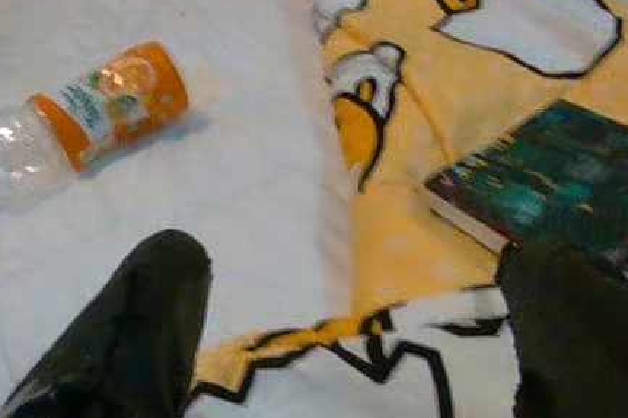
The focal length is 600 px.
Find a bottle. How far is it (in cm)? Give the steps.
Pixel: (19, 153)
Opposite edges: (30, 98), (69, 178)
Size in pixels = √((69 - 30)² + (178 - 98)²) = 89 px
Real size ≈ 5.6 cm
Depth = focal length × real size / size in pixels = 600 × 5.6 / 89 = 37.8 cm
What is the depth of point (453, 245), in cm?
29.7
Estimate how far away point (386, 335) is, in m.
0.254
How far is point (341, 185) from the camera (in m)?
0.384
